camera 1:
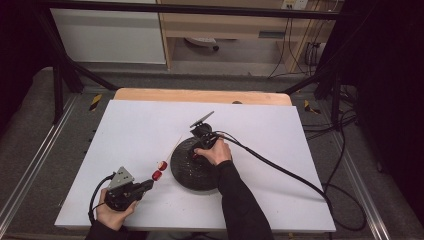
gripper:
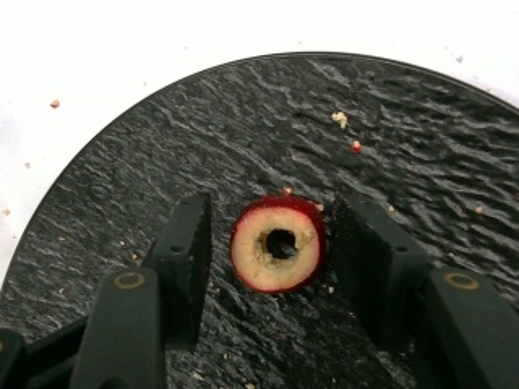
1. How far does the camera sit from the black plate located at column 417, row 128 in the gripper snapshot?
4.3 inches
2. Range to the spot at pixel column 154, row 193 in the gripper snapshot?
5.1 inches
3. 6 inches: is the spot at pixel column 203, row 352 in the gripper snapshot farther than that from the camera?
no
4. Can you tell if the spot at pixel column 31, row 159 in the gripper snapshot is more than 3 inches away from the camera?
yes
